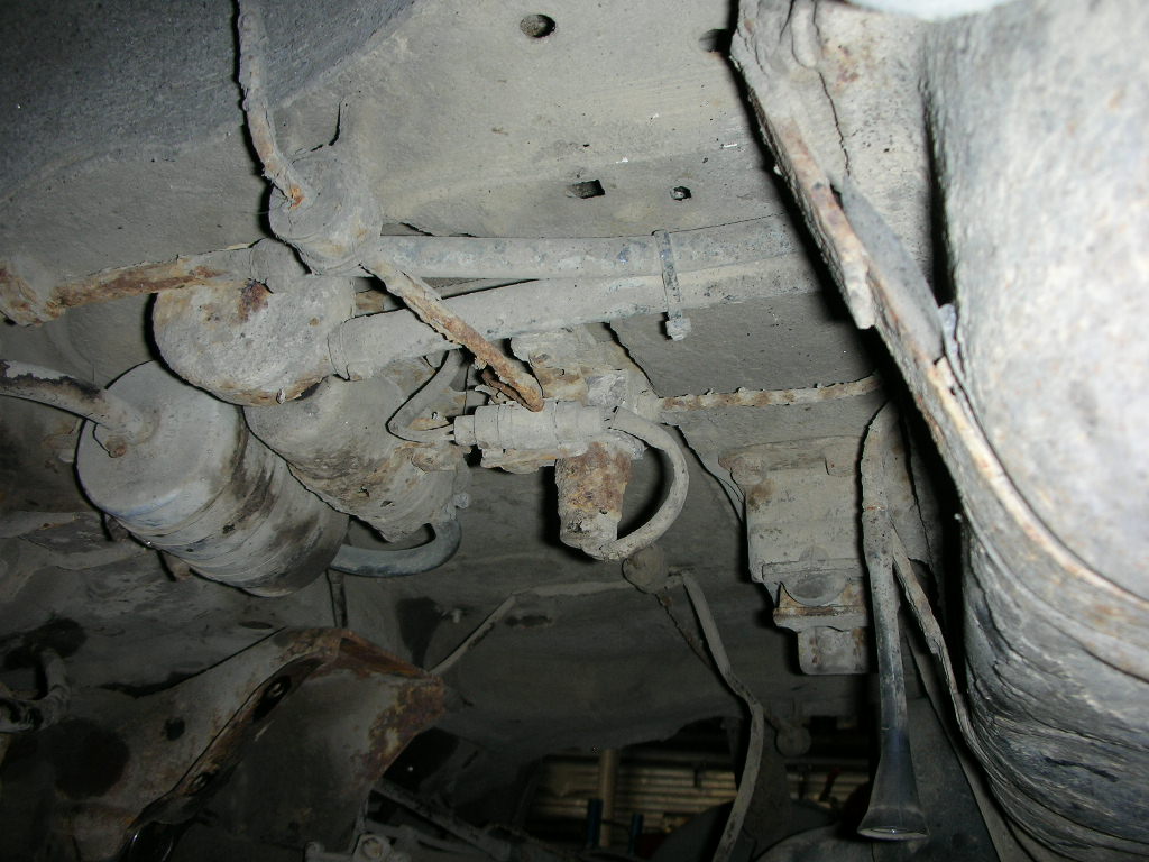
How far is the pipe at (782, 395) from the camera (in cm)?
58.0
